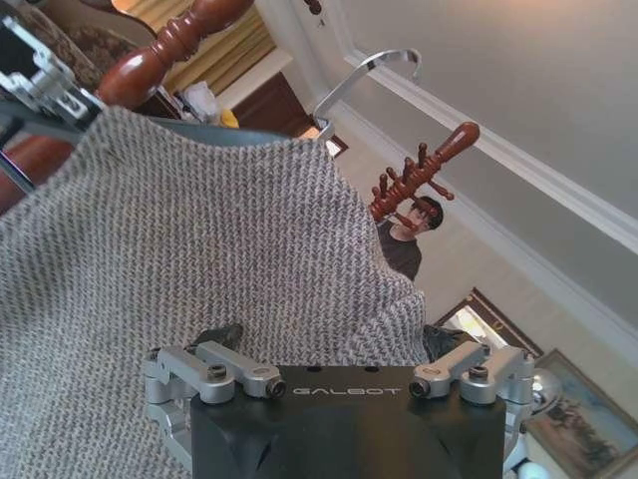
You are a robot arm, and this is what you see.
### Between the spot at [430, 73] and the spot at [403, 150], how much farther out is the latter?
roughly 1.36 metres

### For this image, determine the depth of the spot at [575, 207].
roughly 2.58 metres

### Depth to the spot at [518, 135], please.
roughly 2.75 metres

### What distance separates the spot at [534, 88] from the camera?
roughly 2.32 metres

### Next, the distance between the spot at [518, 135] and the spot at [575, 207].
roughly 0.62 metres

### What distance separates the spot at [556, 432] from the camera?
roughly 2.87 metres

### Looking at this photo, what's the depth of the spot at [129, 77]?
roughly 0.74 metres

